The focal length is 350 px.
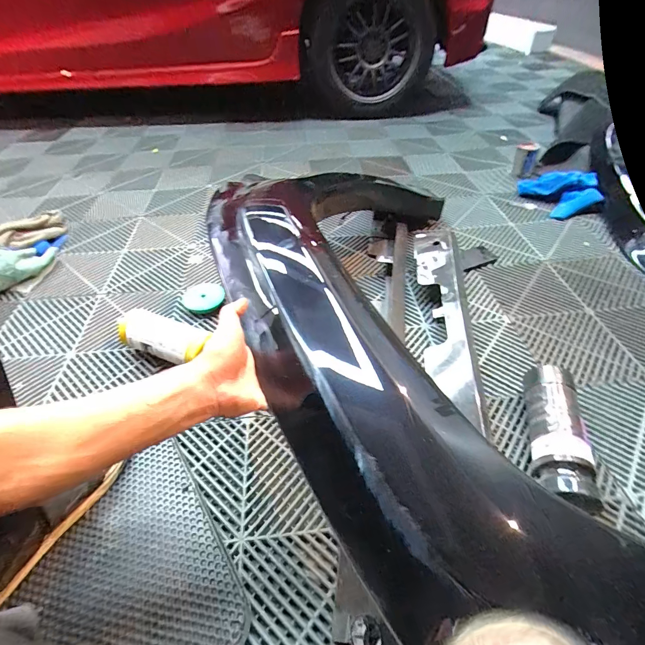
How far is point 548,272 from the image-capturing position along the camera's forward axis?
93.5 centimetres

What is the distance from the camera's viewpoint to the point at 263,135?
5.266ft

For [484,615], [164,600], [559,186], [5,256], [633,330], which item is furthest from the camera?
[559,186]

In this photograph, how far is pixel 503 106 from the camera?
214.0cm

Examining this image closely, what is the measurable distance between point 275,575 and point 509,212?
3.869ft

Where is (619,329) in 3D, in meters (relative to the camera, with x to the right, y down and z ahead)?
(0.662, 0.016, 0.790)

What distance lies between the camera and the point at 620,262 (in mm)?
941

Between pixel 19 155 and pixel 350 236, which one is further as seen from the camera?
pixel 19 155

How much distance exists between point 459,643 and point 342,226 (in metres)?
0.942

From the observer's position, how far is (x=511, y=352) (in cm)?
75.6

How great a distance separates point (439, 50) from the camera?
176.2 centimetres

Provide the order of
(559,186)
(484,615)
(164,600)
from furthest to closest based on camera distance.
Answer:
1. (559,186)
2. (164,600)
3. (484,615)

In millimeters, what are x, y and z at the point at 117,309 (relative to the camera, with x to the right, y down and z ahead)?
(-493, -31, 854)

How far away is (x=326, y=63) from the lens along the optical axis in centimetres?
186.5

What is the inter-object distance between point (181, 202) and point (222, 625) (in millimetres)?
1166

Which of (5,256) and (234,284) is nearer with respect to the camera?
(234,284)

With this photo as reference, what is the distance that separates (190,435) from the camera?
62.8 cm

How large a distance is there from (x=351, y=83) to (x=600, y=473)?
2158 millimetres

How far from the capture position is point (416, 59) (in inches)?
65.16

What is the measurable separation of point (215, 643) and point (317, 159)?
1570 mm

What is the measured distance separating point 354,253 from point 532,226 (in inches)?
22.23

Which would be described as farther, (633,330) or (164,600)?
(633,330)

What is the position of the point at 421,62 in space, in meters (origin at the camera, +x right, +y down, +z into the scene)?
(0.485, -1.271, 1.738)
